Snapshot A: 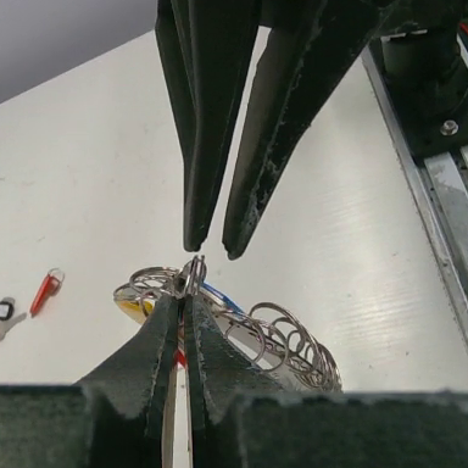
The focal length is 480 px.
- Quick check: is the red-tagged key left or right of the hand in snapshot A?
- left
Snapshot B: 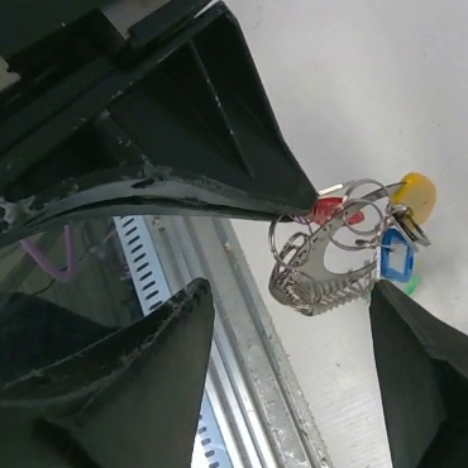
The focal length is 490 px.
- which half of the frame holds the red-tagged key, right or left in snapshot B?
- right
